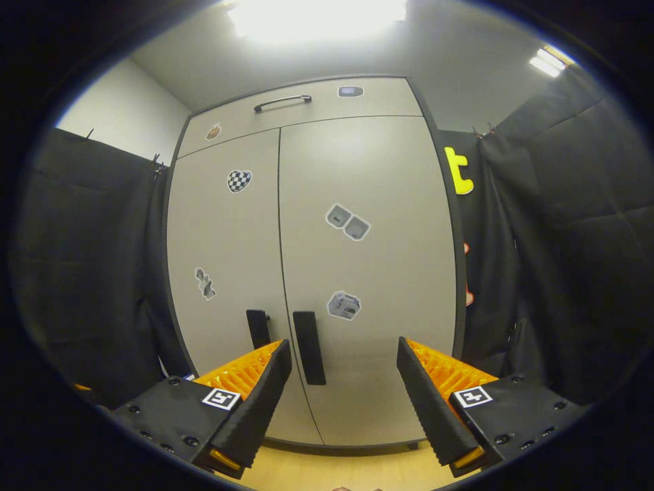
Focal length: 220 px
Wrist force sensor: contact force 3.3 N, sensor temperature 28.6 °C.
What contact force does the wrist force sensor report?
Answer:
The wrist force sensor reports a contact force of 3.3 N.
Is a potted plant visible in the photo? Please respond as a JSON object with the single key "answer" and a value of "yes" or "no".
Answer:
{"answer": "no"}
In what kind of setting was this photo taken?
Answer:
The photo was taken indoors, in an artificially lit area with black curtains hanging on both sides.
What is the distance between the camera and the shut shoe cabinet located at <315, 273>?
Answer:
The shut shoe cabinet located at <315, 273> is at a depth of 11.6 inches.
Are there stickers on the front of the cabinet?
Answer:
Yes, several stickers are attached to the front of the cabinet.
